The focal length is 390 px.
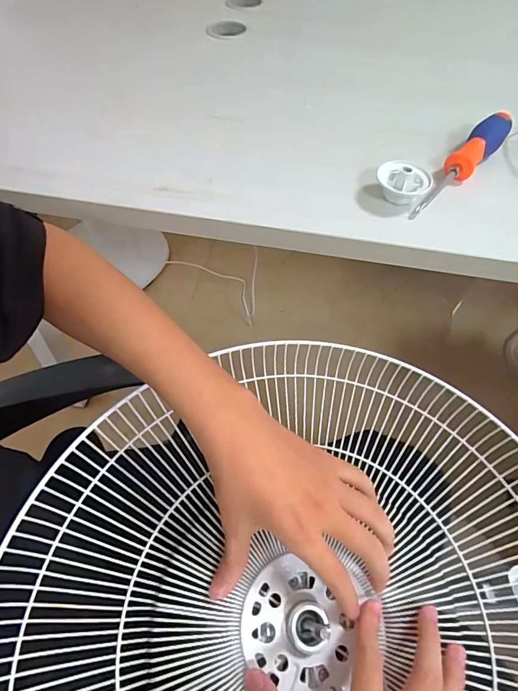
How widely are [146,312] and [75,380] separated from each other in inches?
9.30

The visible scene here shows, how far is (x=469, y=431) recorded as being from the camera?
0.354 metres

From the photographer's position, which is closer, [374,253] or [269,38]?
[374,253]

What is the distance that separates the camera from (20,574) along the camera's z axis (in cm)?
29.1

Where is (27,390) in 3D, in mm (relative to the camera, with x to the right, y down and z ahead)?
(-280, 54, 485)

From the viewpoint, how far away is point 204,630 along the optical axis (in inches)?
11.85

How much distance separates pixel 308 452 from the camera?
1.008ft

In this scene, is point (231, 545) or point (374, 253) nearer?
point (231, 545)

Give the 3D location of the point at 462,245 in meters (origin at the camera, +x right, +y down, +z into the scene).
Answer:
(0.181, -0.089, 0.346)

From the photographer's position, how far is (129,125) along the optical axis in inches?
38.35

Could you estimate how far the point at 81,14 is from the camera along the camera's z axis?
0.989 meters

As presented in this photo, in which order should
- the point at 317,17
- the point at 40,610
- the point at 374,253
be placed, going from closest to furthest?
1. the point at 40,610
2. the point at 374,253
3. the point at 317,17

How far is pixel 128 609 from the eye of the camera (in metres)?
0.308

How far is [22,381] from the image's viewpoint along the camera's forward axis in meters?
0.489

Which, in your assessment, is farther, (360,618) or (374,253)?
(374,253)

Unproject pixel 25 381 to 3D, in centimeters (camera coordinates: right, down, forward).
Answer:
(-28.5, 4.4, 49.0)

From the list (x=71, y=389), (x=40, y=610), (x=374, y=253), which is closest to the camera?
(x=40, y=610)

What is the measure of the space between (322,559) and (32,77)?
1041 millimetres

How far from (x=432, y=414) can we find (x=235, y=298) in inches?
39.98

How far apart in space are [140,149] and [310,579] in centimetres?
109.0

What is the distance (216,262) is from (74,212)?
907 millimetres

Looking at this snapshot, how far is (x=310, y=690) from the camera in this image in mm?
285

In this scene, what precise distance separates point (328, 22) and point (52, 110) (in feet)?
2.013
